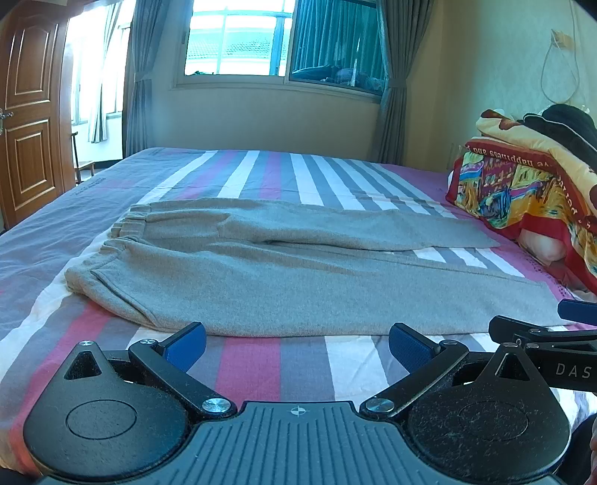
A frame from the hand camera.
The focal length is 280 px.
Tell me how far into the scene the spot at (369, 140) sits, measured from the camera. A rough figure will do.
2.0 m
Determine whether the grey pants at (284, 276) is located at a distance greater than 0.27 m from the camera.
Yes
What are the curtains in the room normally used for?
They are normally used to cover the windows, blocking light and providing privacy.
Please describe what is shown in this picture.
The picture shows a bedroom in which a pair of grey pants lies on a bed with a striped cover, with black and blue grippers in the foreground and a window, curtains and a wooden door in the background.
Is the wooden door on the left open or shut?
The wooden door is open.
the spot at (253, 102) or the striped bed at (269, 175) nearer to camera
The striped bed at (269, 175)
